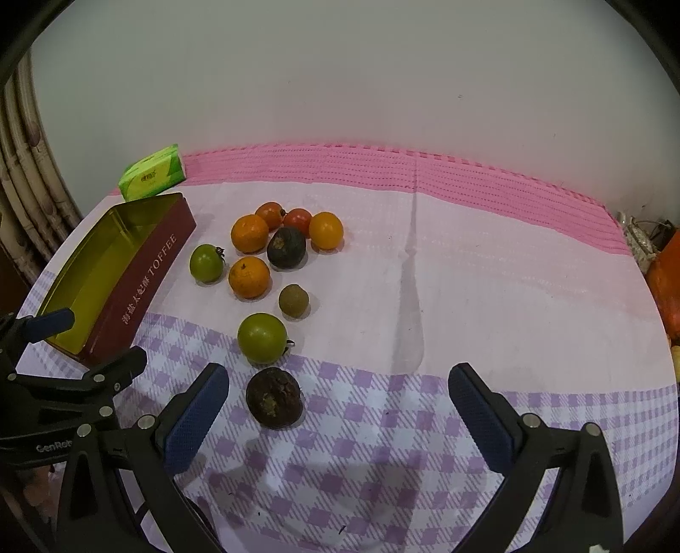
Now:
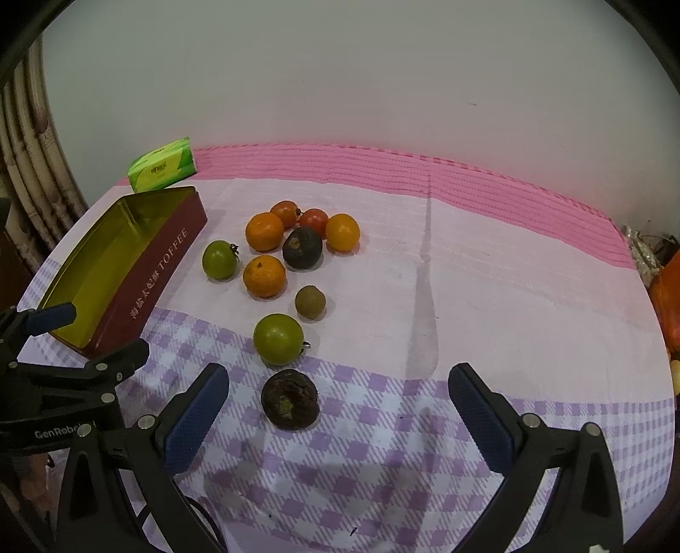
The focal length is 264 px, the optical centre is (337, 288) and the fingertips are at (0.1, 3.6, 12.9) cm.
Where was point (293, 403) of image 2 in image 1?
[276, 401]
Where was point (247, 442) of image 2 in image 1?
[235, 441]
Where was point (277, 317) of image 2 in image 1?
[260, 316]
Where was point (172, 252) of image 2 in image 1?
[161, 257]
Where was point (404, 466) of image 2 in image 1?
[391, 463]
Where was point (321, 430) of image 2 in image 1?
[306, 428]
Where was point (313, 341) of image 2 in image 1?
[297, 339]
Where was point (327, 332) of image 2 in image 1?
[311, 330]
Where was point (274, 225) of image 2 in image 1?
[258, 226]
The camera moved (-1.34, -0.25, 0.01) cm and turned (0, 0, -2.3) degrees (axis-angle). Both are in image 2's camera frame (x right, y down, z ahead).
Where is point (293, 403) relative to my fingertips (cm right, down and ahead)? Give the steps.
In image 1: (276, 401)
Lens distortion: too large to triangulate
Depth by eye ≈ 14.9 cm
Right of the camera ≈ -2.7 cm
Down from the camera ≈ 7.0 cm
From the fingertips = (right, down, depth) - fingertips = (-2.7, 7.0, 14.9) - (0.1, 3.6, 12.9) = (-2.8, 3.4, 2.0) cm
Is that point where the fingertips would close? no
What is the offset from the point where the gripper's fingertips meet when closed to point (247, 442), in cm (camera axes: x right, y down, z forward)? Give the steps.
In image 1: (235, 441)
Lens distortion: too large to triangulate
Depth by eye ≈ 15.1 cm
Right of the camera ≈ -6.2 cm
Down from the camera ≈ 10.6 cm
From the fingertips = (right, down, depth) - fingertips = (-6.2, 10.6, 15.1) - (0.1, 3.6, 12.9) = (-6.3, 7.0, 2.2) cm
Is that point where the fingertips would close? no
